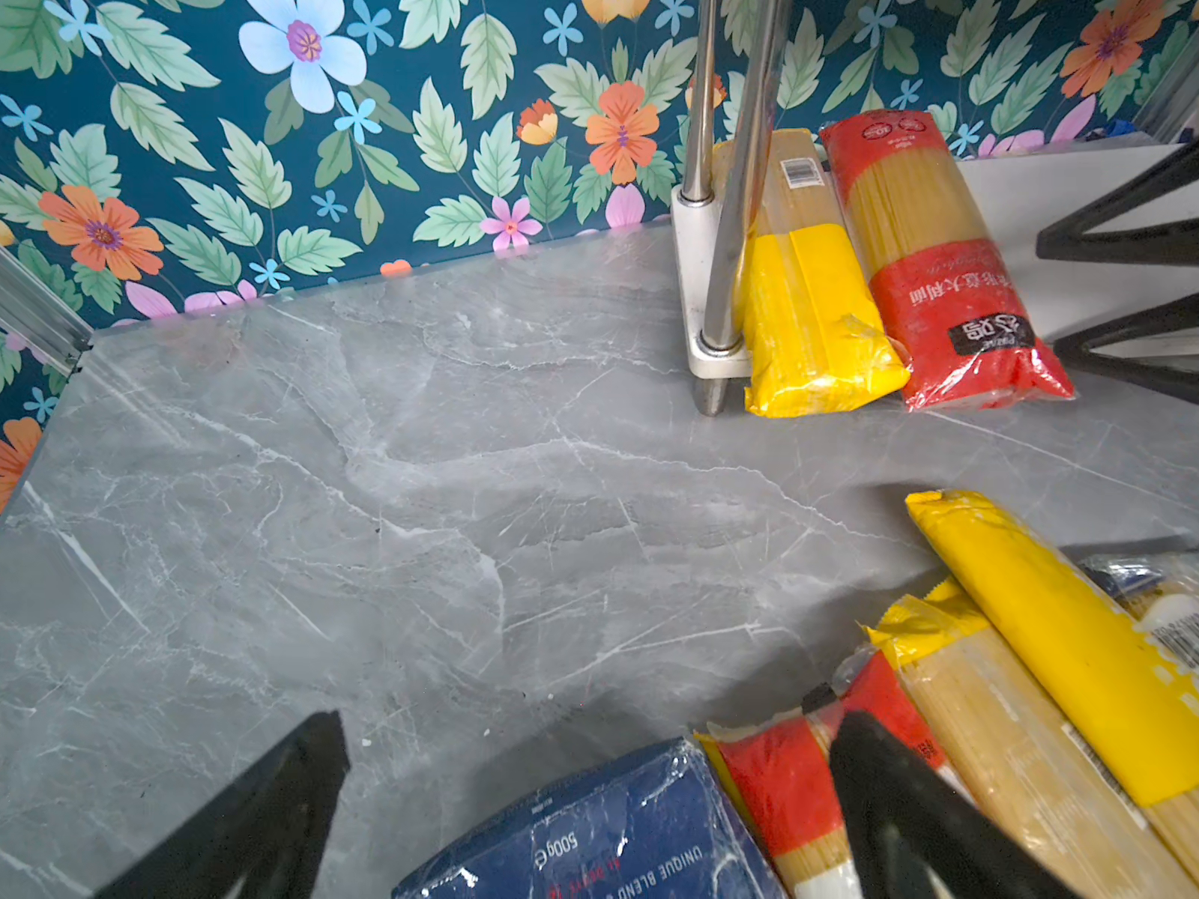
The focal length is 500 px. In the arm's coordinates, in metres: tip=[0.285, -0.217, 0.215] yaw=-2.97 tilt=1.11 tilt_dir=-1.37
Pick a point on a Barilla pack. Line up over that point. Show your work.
Barilla pack: at (602, 841)
Where the gripper would land: (618, 796)
Error right in the picture ≈ -0.007 m
Error up in the picture ≈ -0.014 m
Picture right, in the arm's axes = (cos(yaw), sin(yaw)) = (cos(-2.97), sin(-2.97)) = (-0.985, -0.171)
Picture up, in the arm's axes = (-sin(yaw), cos(yaw)) = (0.171, -0.985)
Move = error right × picture right + error up × picture up = -0.007 × (-0.985, -0.171) + (-0.014) × (0.171, -0.985) = (0.005, 0.015) m
Goal = tip + move = (0.285, -0.217) + (0.005, 0.015) = (0.290, -0.202) m
Length of the move = √(0.005² + 0.015²) = 0.016 m
Already lined up (within 0.02 m)? 0.016 < 0.02, so yes
